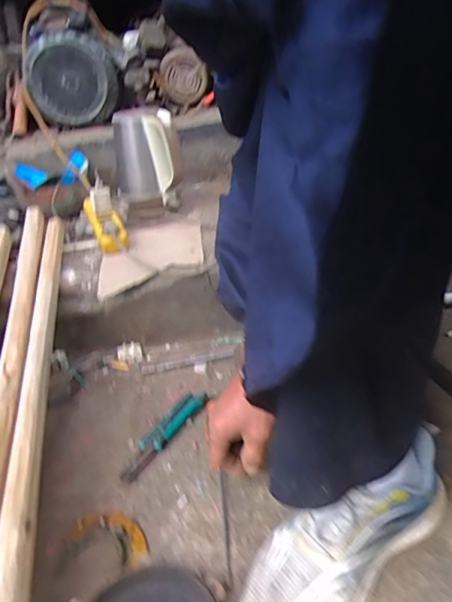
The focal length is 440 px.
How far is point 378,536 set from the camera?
42.0cm

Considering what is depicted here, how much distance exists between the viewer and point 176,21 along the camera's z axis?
25.4cm

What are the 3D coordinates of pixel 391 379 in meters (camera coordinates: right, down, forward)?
(0.130, 0.062, 0.347)

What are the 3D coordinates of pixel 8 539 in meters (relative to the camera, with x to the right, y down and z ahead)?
(-0.218, 0.239, 0.444)

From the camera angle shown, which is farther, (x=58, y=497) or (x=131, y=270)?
(x=131, y=270)

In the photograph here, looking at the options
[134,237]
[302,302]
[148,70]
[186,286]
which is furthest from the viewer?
[148,70]

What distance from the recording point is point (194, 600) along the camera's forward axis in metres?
0.456

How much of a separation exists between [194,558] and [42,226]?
715 millimetres

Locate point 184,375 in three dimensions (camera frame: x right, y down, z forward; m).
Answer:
(-0.075, 0.134, 0.793)

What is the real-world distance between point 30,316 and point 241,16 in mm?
653

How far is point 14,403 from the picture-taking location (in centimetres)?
60.7

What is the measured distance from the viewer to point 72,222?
102.5cm

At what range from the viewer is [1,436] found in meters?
0.565

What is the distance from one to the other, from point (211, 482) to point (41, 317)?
0.368 m

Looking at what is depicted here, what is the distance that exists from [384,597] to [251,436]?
7.94 inches

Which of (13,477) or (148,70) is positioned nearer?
(13,477)

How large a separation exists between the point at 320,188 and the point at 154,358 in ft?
2.354

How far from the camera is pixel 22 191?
1017 millimetres

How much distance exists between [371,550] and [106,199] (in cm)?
79.5

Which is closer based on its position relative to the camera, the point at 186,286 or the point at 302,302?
the point at 302,302

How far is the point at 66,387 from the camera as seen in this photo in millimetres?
798

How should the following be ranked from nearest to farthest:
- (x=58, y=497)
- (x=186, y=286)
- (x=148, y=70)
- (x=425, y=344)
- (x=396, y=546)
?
(x=425, y=344), (x=396, y=546), (x=58, y=497), (x=186, y=286), (x=148, y=70)

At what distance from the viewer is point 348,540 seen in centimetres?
40.7
